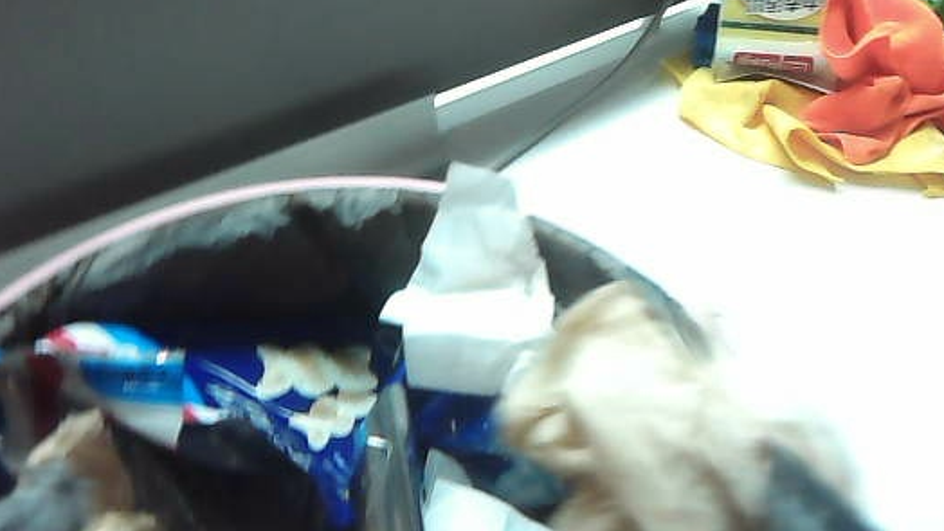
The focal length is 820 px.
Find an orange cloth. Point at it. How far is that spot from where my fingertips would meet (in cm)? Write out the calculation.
Where the fingertips would meet: at (416, 488), depth ≈ 9.5 cm
Orange cloth: at (907, 72), depth ≈ 72.7 cm
Ahead = object depth - fingertip depth = 72.7 - 9.5 = 63.2 cm
Right of the fingertips ≈ 37.3 cm
Down from the fingertips ≈ -11.6 cm
Straight-line distance = √(ahead² + right² + down²) = √(63.2² + 37.3² + (-11.6)²) = 74.3 cm
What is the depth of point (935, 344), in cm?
58.1
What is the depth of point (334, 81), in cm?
66.6
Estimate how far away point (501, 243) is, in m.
0.270
